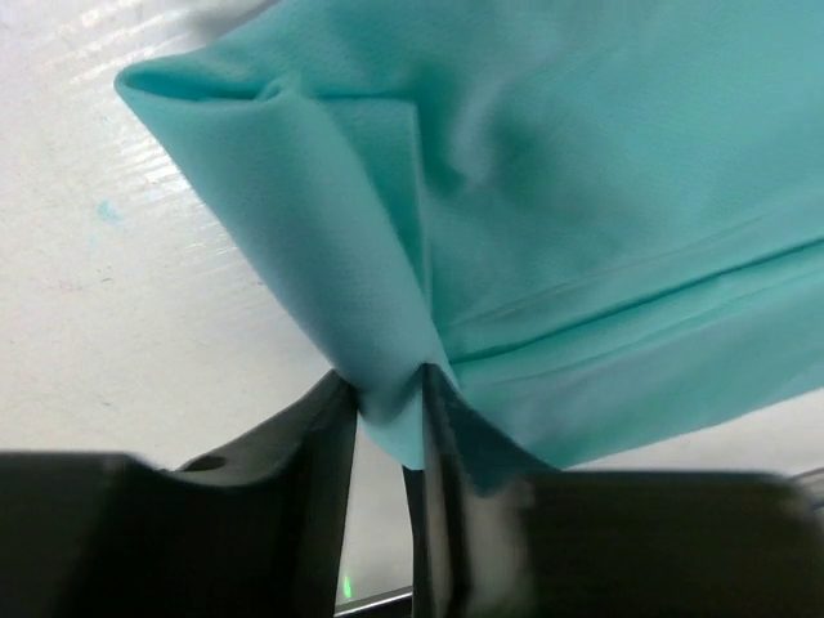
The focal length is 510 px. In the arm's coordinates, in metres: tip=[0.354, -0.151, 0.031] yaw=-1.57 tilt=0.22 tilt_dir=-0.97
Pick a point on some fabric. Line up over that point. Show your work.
Fabric: at (556, 200)
Spot straight below the gripper: (390, 372)
Gap right in the image ≈ 0.048 m
Gap up in the image ≈ 0.045 m
Image right, in the arm's axes = (cos(yaw), sin(yaw)) = (cos(-1.57), sin(-1.57)) = (0.001, -1.000)
Image up, in the arm's axes = (-sin(yaw), cos(yaw)) = (1.000, 0.001)
Move = gap right × image right + gap up × image up = 0.048 × (0.001, -1.000) + 0.045 × (1.000, 0.001) = (0.045, -0.048) m
Goal = tip + move = (0.354, -0.151) + (0.045, -0.048) = (0.399, -0.199) m
Distance to move = √(0.045² + (-0.048)²) = 0.066 m
Already lined up (within 0.02 m)? 0.066 ≥ 0.02, so no
